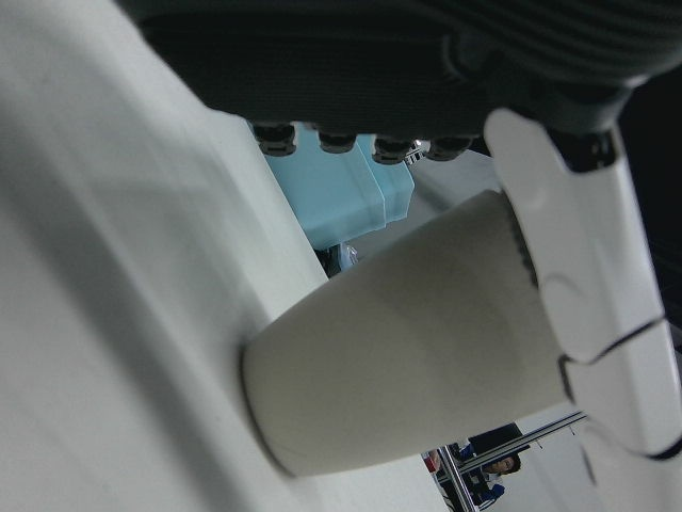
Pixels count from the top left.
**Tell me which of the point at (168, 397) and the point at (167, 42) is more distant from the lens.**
point at (168, 397)

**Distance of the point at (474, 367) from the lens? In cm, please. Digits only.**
13.7

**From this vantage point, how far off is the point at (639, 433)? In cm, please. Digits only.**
8.1

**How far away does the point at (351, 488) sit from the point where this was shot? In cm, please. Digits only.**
23.5

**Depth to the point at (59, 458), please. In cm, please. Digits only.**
8.1

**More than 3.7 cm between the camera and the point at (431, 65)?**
Yes

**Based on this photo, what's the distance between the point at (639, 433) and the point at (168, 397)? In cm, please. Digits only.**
10.0

